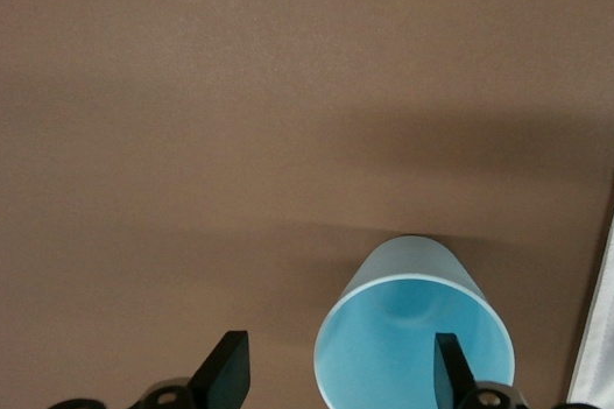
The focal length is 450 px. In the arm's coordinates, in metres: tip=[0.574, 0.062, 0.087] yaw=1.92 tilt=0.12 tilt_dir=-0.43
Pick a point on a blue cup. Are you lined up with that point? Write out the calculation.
Blue cup: pixel (413, 291)
Where the gripper would land: (364, 279)
Gap right in the picture ≈ 0.027 m
Gap up in the picture ≈ -0.008 m
Picture right, in the arm's axes = (cos(yaw), sin(yaw)) = (cos(1.92), sin(1.92)) = (-0.342, 0.940)
Picture up, in the arm's axes = (-sin(yaw), cos(yaw)) = (-0.940, -0.342)
Move = gap right × picture right + gap up × picture up = 0.027 × (-0.342, 0.940) + (-0.008) × (-0.940, -0.342) = (-0.002, 0.028) m
New position = tip + move = (0.574, 0.062) + (-0.002, 0.028) = (0.572, 0.090) m
Distance to move = √((-0.002)² + 0.028²) = 0.028 m
Lined up (within 0.02 m)? 0.028 ≥ 0.02, so no
